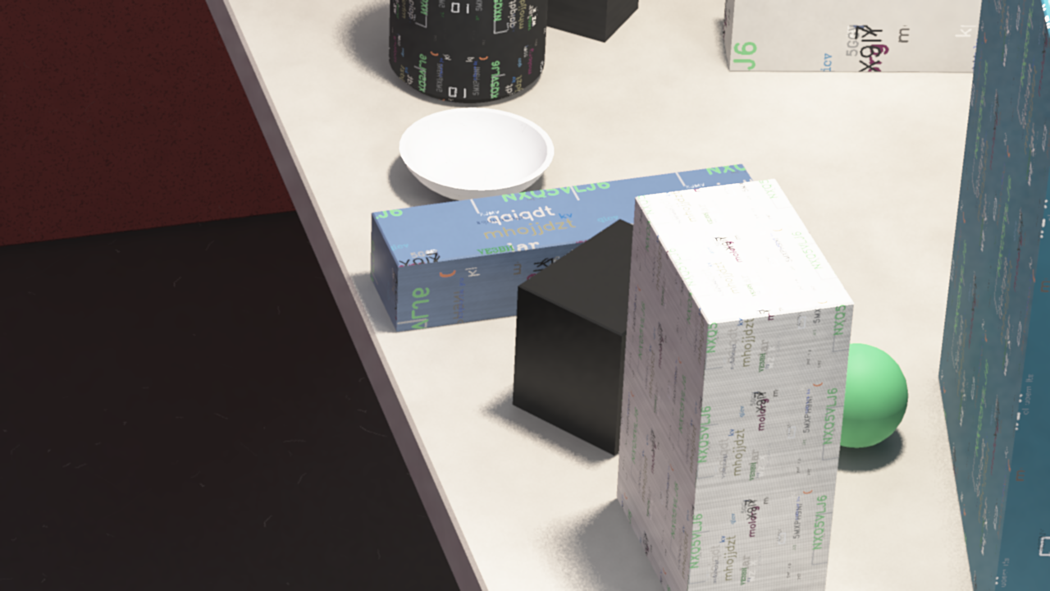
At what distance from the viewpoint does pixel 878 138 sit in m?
2.122

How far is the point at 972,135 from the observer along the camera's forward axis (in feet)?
6.058

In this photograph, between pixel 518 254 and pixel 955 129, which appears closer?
pixel 518 254

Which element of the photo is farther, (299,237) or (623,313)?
(299,237)

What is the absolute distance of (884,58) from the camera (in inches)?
85.52

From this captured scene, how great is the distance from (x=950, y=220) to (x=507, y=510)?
1.109ft

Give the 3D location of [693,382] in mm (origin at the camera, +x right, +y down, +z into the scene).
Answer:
(71, 36, 1716)

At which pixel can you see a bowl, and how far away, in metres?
(476, 153), 2.087 metres

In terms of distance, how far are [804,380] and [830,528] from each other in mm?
84

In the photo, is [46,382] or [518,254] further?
[46,382]

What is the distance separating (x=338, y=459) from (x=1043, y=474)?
1727 mm

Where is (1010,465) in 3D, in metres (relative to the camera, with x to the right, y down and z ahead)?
(0.203, 0.071, 1.707)

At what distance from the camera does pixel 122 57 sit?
140.10 inches

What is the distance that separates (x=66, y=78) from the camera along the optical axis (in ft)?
11.663

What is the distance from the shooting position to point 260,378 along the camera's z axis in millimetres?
3484

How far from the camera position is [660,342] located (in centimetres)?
175.5

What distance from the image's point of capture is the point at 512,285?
196.2cm

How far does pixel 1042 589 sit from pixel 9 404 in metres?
1.820
